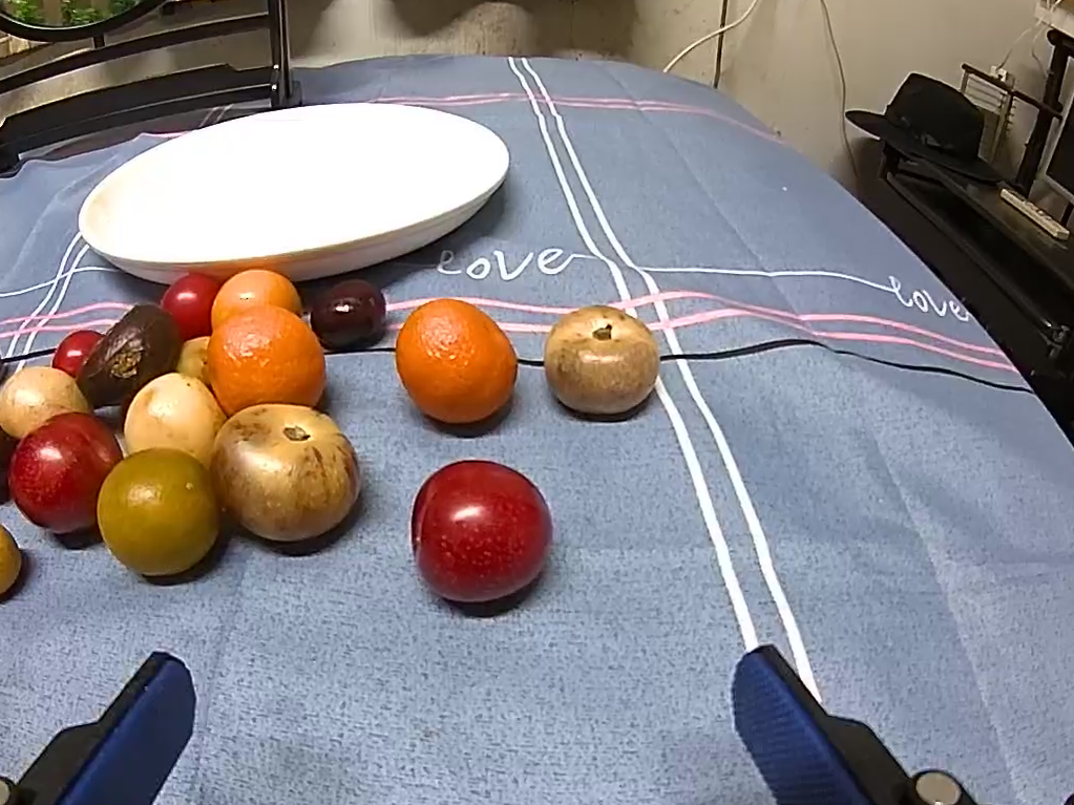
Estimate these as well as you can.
I'm about to grab the brown fruit at (286,470). How wide is it, in millimetres? Format: JSON
Answer: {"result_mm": 43}
I need the width of the tan fruit at (601,352). (in millimetres) Format: JSON
Answer: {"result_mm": 40}
What's the straight distance from the brown fruit at (286,470) over to the plate at (320,190), in millimetres? Format: JSON
Answer: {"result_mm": 261}
How far into the scene is the tan fruit at (601,352), counting from the camera, in millimetres? Format: JSON
Answer: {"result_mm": 215}
